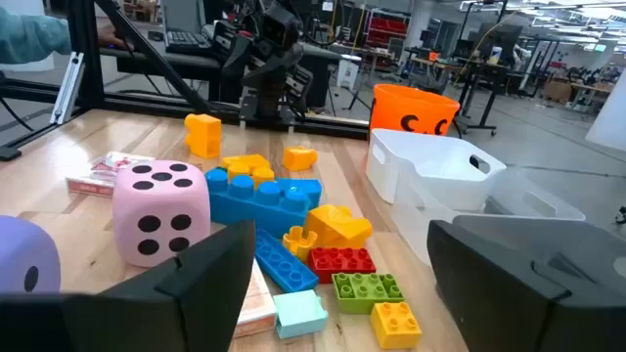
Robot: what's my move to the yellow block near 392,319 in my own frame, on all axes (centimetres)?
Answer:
6 cm right, 15 cm down, 11 cm forward.
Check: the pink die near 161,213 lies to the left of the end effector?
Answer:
Yes.
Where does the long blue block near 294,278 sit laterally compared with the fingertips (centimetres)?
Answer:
3 cm left.
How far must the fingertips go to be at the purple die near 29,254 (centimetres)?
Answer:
~22 cm.
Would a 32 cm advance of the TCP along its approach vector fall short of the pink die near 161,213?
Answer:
No.
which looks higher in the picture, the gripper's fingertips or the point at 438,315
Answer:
The gripper's fingertips.
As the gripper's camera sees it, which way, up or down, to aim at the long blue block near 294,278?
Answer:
Down.
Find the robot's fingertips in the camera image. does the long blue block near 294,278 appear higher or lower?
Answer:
Lower.
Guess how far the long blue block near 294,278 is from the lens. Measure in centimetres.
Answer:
~30 cm.
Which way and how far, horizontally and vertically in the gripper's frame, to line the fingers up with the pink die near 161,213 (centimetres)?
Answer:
14 cm left, 7 cm down.
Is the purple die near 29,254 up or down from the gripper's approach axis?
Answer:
Down.
